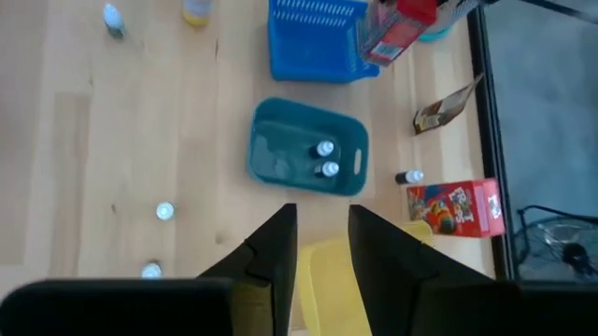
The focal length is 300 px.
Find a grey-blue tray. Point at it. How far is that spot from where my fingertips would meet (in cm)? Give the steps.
Where the fingertips would meet: pixel (327, 218), depth ≈ 10.9 cm
Grey-blue tray: pixel (307, 150), depth ≈ 42.9 cm
Forward = object depth - fingertip depth = 42.9 - 10.9 = 32.0 cm
Right of the fingertips ≈ 0.4 cm
Down from the fingertips ≈ -4.1 cm
Distance = sqrt(forward^2 + right^2 + down^2) = sqrt(32.0^2 + 0.4^2 + (-4.1)^2) = 32.3 cm
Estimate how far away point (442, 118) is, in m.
0.448
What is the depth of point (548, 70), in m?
2.154
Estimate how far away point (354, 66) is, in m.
0.462
